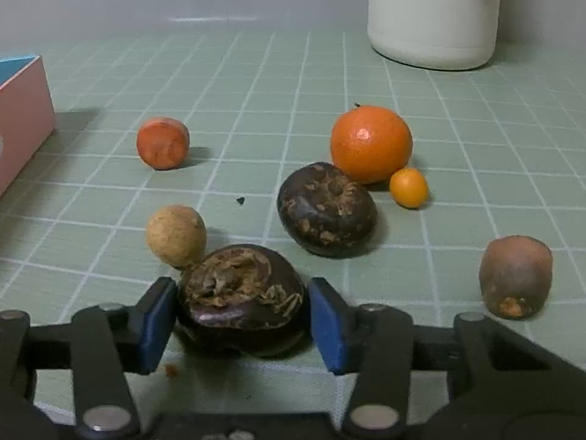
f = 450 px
I'm about to grab the dark wrinkled fruit near (326, 210). How wide is it? 0.044 m
Tell me how far into the scene the brown fruit near (515, 266) sits, measured from the camera. 0.141 m
